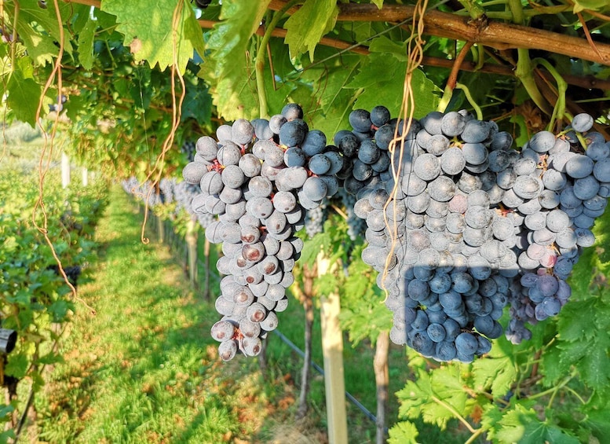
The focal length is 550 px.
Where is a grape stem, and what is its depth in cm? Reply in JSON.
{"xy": [560, 92], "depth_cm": 46.1}
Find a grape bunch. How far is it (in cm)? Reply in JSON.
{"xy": [260, 214], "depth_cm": 43.0}
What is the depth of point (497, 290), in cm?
46.2
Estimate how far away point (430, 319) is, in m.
0.454
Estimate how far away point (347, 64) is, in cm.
58.9
